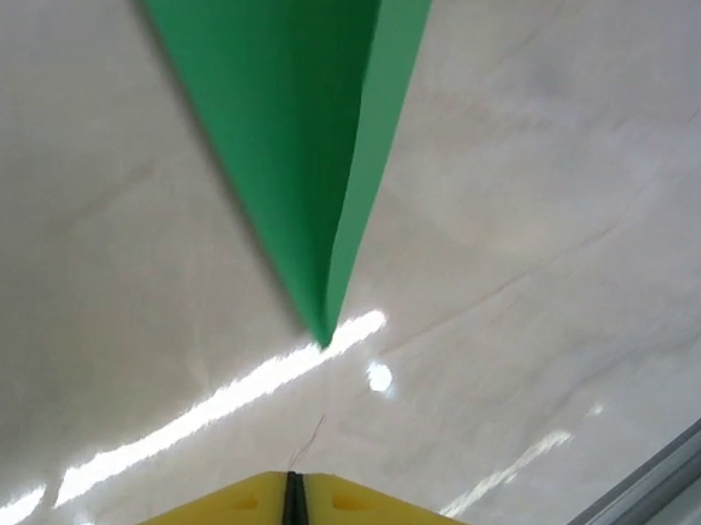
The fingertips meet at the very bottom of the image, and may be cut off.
Q1. Please find the distance between the aluminium rail at (681, 473) and the gripper's fingertips. Answer in inches. Number only.
A1. 7.9

